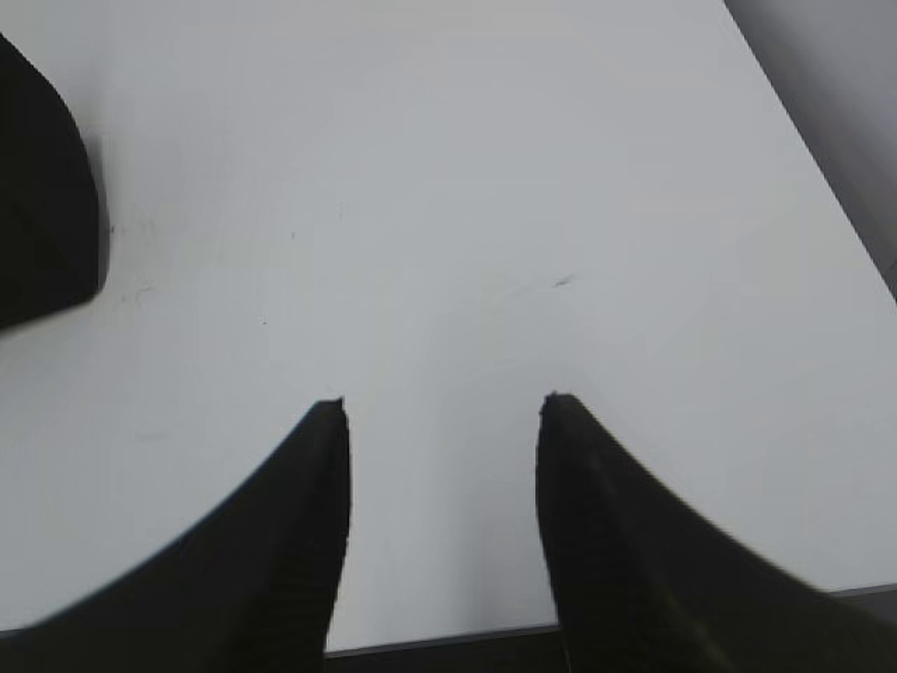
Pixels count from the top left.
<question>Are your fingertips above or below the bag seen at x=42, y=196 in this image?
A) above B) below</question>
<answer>B</answer>
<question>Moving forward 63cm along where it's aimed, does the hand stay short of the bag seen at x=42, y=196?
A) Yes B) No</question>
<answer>B</answer>
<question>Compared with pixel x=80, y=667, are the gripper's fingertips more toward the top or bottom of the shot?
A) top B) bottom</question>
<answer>A</answer>
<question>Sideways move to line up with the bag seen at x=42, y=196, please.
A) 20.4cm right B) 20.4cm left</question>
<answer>B</answer>
